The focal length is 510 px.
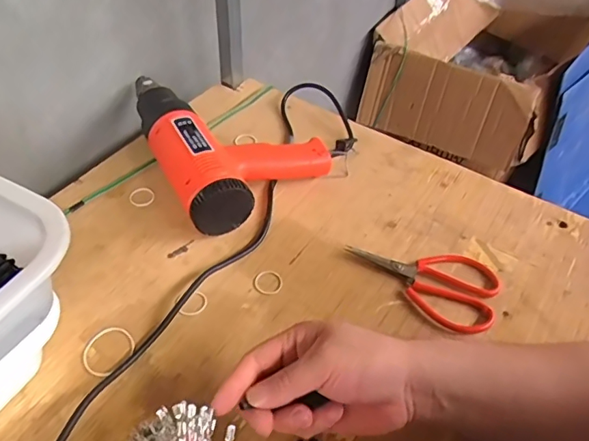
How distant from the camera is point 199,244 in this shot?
55.7 centimetres

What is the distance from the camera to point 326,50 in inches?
50.99

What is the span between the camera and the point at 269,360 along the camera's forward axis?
39.1 centimetres

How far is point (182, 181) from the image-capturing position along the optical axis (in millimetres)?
546

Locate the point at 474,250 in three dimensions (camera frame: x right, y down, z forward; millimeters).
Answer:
(201, 34, 567)

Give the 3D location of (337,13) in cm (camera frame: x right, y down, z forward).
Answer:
(11.0, -53.4, 130.5)

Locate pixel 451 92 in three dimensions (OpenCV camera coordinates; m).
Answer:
(0.411, -0.334, 1.323)

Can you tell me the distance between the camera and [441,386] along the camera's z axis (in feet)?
1.227

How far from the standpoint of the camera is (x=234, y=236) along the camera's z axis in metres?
0.571

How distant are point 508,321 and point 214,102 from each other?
20.03 inches

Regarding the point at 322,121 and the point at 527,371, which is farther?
the point at 322,121

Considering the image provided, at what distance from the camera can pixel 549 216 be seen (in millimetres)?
606

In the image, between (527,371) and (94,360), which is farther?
(94,360)

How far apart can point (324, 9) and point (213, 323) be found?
1.000 m

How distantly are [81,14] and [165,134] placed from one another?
193 millimetres

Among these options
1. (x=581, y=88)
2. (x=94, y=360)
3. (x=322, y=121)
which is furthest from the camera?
(x=581, y=88)

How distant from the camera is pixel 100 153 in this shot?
27.78 inches

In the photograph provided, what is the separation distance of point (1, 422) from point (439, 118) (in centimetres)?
121.5

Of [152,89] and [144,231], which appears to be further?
[152,89]

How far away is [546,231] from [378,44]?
3.223 ft

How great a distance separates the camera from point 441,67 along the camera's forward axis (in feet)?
4.276

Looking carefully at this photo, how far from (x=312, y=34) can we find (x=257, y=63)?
0.260m

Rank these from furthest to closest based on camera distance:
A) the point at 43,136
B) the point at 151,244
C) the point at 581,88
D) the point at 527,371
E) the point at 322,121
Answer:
the point at 581,88 > the point at 322,121 > the point at 43,136 > the point at 151,244 > the point at 527,371
